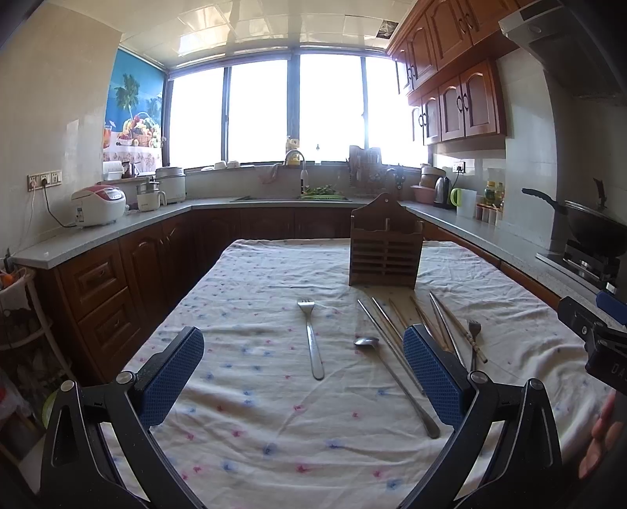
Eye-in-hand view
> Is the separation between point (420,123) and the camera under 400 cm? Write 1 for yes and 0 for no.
1
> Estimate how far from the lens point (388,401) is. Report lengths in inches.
about 8.2 in
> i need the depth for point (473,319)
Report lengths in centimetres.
about 33.3 cm
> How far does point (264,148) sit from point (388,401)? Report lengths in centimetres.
about 223.7 cm
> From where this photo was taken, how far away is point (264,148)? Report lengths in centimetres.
about 207.4 cm
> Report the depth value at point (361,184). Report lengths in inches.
about 69.5 in
